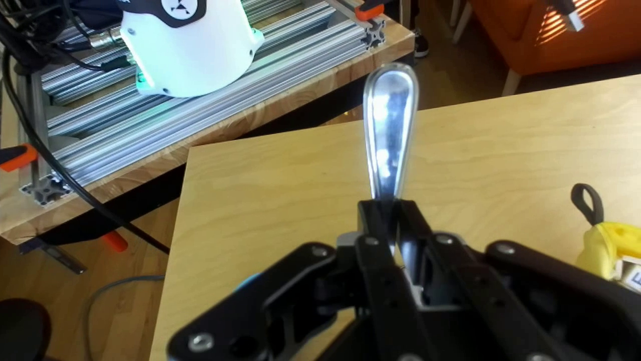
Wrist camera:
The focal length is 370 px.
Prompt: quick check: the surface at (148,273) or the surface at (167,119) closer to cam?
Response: It looks like the surface at (167,119) is nearer.

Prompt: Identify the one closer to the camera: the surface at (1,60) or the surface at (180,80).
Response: It's the surface at (180,80).

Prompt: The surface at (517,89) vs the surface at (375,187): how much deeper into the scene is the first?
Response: The gap is 118 centimetres.

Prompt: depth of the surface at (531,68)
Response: Close to 119 centimetres.

